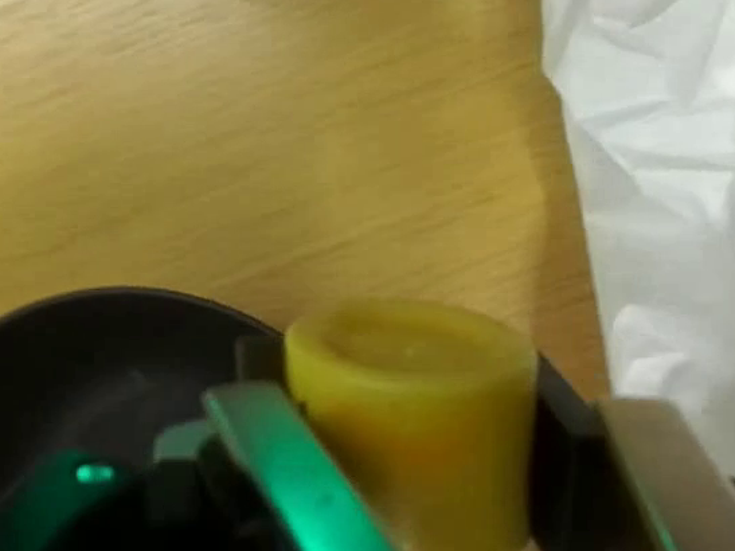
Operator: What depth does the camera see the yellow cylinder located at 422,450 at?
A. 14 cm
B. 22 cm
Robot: A
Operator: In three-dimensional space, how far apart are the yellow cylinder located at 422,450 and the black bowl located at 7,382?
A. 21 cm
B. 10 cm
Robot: A
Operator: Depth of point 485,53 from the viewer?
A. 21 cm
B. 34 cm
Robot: B
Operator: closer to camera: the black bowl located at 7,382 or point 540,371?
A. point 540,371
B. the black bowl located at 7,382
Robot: A
